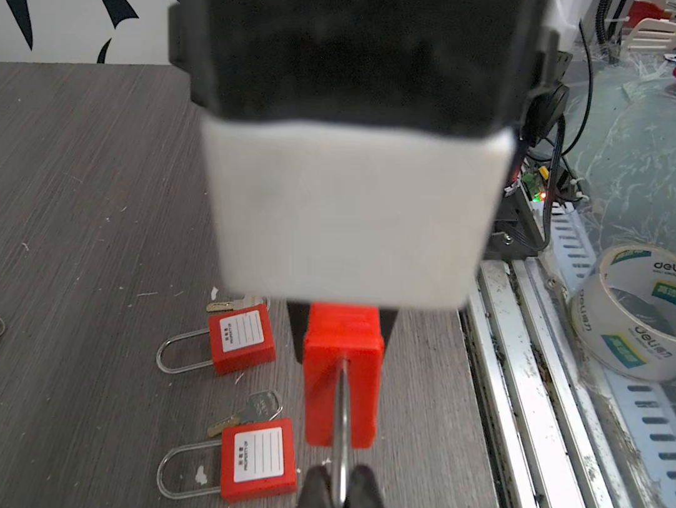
If a gripper meant to grasp the rightmost of the red padlock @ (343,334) or the tape roll in the image slipped onto the other one, which did it end up grasping? -> The red padlock
Should the operator aim the camera further right or left to frame the tape roll in the middle? -> Right
Towing the tape roll and the red padlock away from the lens together, is the red padlock the trailing one? -> Yes
If the camera may only move in a straight line, which of the tape roll or the red padlock is the shorter trip to bump? -> The red padlock
